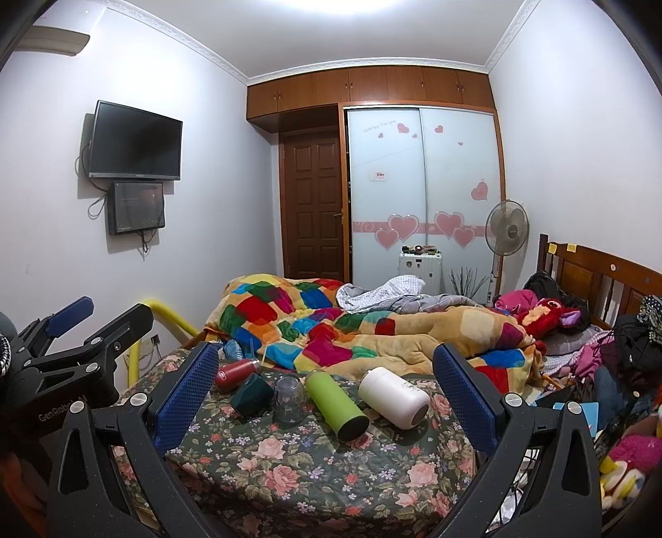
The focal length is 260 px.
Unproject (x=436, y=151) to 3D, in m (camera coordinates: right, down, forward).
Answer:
(1.040, -1.124, 1.997)

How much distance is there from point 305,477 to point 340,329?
72.4cm

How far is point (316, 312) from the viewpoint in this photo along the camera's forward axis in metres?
1.180

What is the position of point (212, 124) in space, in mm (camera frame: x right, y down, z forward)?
(-965, -1296, 1798)

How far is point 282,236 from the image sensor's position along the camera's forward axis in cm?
322.5

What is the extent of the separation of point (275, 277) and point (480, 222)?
1.912 meters

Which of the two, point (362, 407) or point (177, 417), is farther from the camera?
point (362, 407)

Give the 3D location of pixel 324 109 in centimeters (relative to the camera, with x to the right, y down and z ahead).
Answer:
(1.5, -167.0, 222.4)

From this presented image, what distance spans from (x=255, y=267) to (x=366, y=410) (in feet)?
8.088

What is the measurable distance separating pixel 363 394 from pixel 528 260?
1913 millimetres

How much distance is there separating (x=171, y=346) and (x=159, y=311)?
1.008 ft

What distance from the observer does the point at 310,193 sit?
9.847 feet

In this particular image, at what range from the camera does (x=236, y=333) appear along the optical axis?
0.945 m

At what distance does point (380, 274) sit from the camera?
2.400 meters

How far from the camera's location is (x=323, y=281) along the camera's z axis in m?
1.462

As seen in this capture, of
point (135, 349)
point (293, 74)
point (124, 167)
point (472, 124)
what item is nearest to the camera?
point (124, 167)

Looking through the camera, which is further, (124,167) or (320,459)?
(124,167)

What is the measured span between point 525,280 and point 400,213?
4.181 feet

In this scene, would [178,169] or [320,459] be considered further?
[178,169]

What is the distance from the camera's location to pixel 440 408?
475mm

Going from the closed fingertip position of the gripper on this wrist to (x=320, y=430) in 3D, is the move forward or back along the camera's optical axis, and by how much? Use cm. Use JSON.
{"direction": "forward", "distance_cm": 30.4}

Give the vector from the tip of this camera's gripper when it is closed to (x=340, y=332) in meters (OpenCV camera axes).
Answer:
(0.068, 0.200, 0.887)

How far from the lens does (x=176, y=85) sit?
4.162 feet

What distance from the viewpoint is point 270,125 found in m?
2.609

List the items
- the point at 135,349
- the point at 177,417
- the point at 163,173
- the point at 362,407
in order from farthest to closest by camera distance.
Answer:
1. the point at 163,173
2. the point at 135,349
3. the point at 362,407
4. the point at 177,417

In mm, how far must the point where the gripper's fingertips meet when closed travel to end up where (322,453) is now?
378

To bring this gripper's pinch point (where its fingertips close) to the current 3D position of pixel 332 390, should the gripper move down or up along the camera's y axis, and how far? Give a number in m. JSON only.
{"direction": "down", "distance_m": 0.195}
